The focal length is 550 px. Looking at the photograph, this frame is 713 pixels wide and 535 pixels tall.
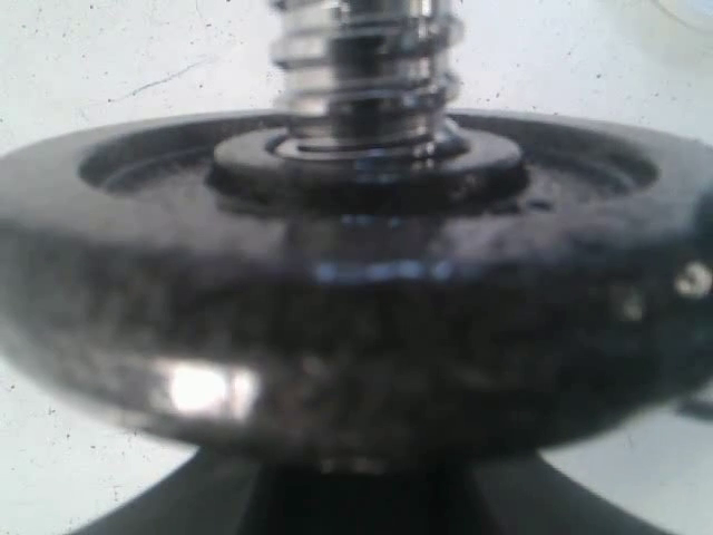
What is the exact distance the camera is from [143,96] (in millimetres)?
208

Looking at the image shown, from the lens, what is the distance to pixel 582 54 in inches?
7.86

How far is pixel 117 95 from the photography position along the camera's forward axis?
0.208 meters

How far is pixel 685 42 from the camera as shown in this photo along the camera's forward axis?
0.198 meters

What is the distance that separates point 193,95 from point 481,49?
107 mm

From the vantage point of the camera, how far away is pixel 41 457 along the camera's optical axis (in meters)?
0.198

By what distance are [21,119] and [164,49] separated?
2.41 inches

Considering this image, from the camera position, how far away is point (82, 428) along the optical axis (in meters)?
0.198

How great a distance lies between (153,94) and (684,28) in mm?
195

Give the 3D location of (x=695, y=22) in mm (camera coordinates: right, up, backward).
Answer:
(121, 78, -195)

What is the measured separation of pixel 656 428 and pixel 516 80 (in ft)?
0.419

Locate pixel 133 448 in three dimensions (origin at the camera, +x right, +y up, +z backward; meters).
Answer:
(-0.079, -0.074, -0.198)

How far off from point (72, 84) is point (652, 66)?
214 millimetres

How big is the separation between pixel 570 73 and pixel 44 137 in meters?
0.196

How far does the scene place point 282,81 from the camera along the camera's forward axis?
20.3cm

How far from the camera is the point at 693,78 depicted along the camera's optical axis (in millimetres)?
198

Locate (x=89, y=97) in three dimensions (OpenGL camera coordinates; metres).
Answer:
(-0.100, 0.055, -0.209)

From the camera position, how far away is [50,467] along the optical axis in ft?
0.647
